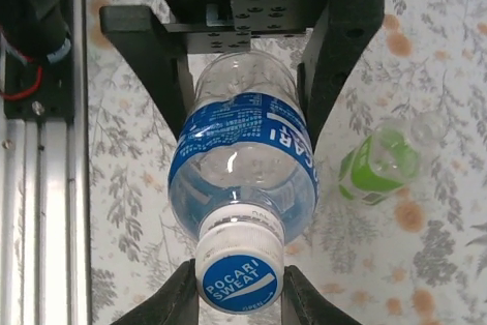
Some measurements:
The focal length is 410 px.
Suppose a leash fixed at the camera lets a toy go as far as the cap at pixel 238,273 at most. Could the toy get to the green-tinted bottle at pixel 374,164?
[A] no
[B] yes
[A] no
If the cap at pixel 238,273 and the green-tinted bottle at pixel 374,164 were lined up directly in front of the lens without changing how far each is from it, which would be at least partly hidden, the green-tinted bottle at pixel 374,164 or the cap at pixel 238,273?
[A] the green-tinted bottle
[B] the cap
[A] the green-tinted bottle
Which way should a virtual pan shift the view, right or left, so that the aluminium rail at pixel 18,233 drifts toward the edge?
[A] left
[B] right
[B] right
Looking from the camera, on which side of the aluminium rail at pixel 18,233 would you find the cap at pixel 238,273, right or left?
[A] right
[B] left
[A] right
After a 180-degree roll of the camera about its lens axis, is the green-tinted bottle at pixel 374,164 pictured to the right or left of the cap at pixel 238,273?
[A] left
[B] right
[A] left
